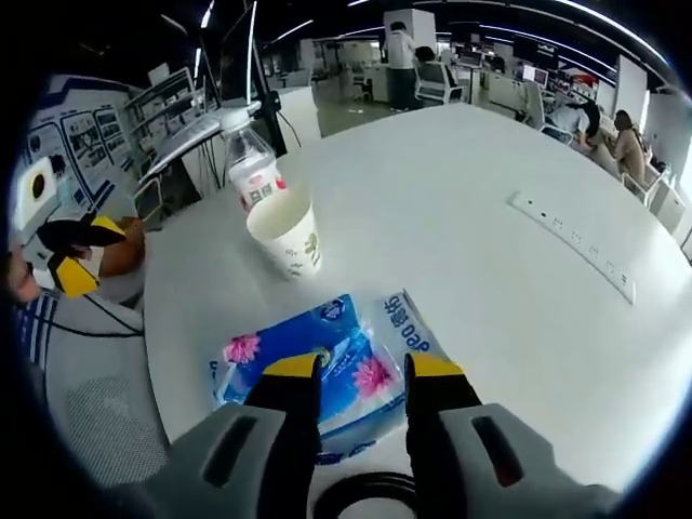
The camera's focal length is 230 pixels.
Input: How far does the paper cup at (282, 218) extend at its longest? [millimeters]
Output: In real life, the paper cup at (282, 218) is about 91 millimeters long.
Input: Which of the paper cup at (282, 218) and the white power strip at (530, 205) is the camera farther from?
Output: Of the paper cup at (282, 218) and the white power strip at (530, 205), the more remote from the camera is the white power strip.
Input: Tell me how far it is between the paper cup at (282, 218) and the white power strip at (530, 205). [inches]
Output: The distance from the paper cup at (282, 218) to the white power strip at (530, 205) is 14.3 inches.
